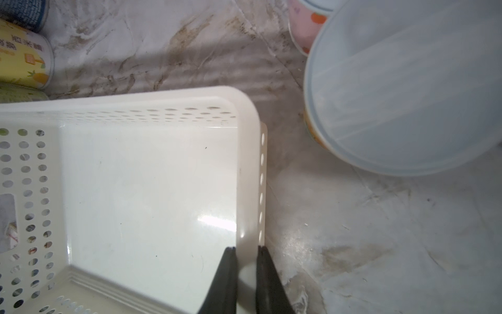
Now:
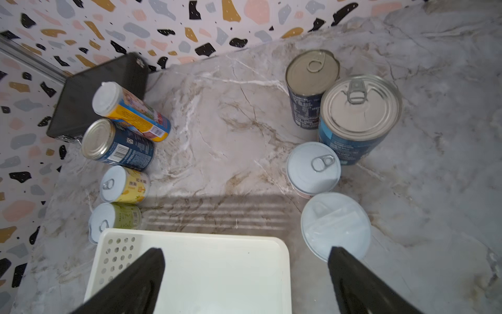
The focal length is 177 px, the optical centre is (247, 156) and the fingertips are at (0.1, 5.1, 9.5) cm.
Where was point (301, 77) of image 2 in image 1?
out of view
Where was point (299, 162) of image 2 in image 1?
out of view
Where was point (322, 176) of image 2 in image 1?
out of view
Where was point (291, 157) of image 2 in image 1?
out of view
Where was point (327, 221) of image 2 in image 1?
[381, 54]
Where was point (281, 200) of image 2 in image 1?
[268, 68]
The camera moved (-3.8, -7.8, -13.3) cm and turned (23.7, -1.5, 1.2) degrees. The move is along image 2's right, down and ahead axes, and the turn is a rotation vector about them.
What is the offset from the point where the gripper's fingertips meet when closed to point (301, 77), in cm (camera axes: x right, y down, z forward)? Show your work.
Match in image 1: out of view, so can't triangulate
Estimated depth ≈ 25.6 cm
Right of the camera ≈ 7.8 cm
Down from the camera ≈ -10.6 cm
Offset = (right, down, depth) − fingertips = (7.8, -10.6, 25.6) − (0.1, 5.1, 9.5) = (7.7, -15.7, 16.1) cm
Between the fingers? no
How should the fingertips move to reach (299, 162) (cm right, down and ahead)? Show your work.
Match in image 1: out of view, so can't triangulate
Estimated depth ≈ 26.5 cm
Right of the camera = (x − centre x) × depth / focal length = (299 − 247) × 26.5 / 177 = 7.8 cm
Down from the camera = (y − centre y) × depth / focal length = (162 − 156) × 26.5 / 177 = 0.9 cm
Offset = (right, down, depth) − fingertips = (7.8, 0.9, 26.5) − (0.1, 5.1, 9.5) = (7.7, -4.2, 17.0) cm
Between the fingers? no
